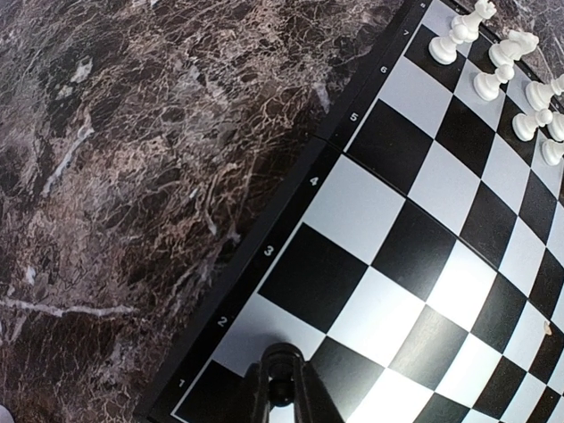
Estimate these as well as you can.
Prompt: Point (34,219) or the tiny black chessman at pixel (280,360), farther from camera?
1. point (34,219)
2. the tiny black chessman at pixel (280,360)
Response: 1

